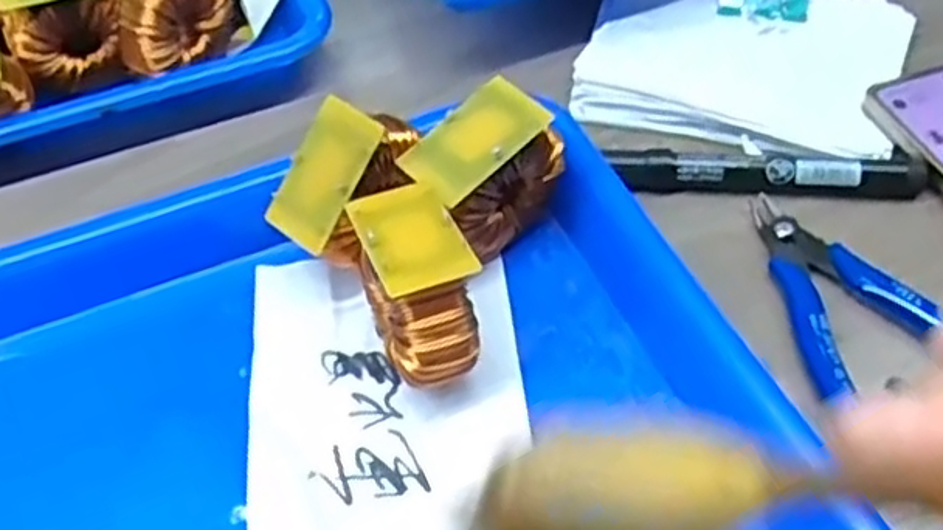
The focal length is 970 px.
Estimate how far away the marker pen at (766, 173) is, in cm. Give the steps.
Edges: (617, 173), (928, 173)
Real span across the line of sight ≈ 12.4 cm
Span in pixels = 928 - 617 = 311 px
Depth = focal length × real span / span in pixels = 970 × 12.4 / 311 = 38.7 cm
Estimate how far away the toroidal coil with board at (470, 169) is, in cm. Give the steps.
Edges: (446, 208), (552, 115)
Real span across the line of sight ≈ 5.2 cm
Span in pixels = √((552 - 446)² + (208 - 115)²) = 141 px
Depth = focal length × real span / span in pixels = 970 × 5.2 / 141 = 35.8 cm
